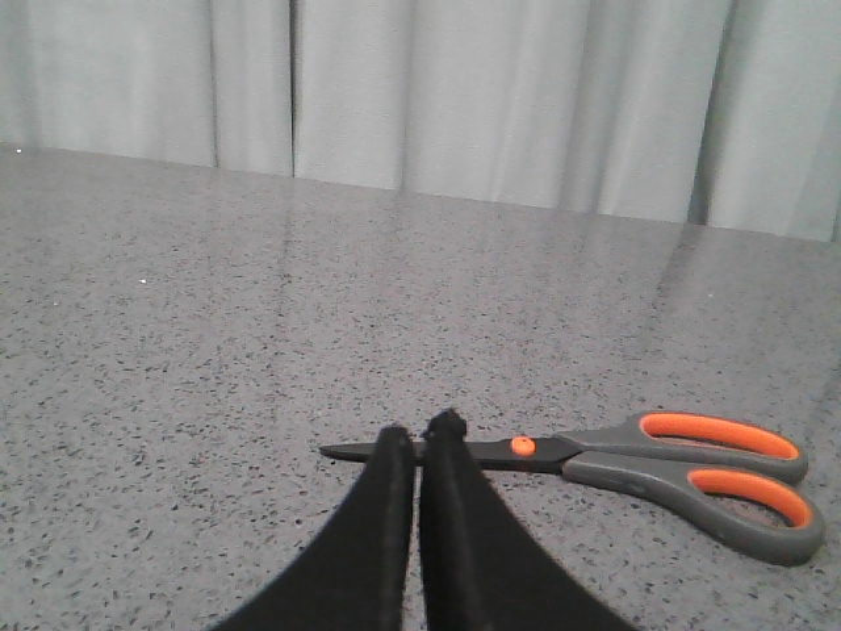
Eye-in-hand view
If the scissors at pixel x=670, y=459 tows the slim dark blade at pixel x=494, y=454 behind it, which way is the pair heading in the image, left or right?
right
Seen from the camera, does reaching the slim dark blade at pixel x=494, y=454 from its left put the hand between the scissors at pixel x=670, y=459 and the slim dark blade at pixel x=494, y=454?
no
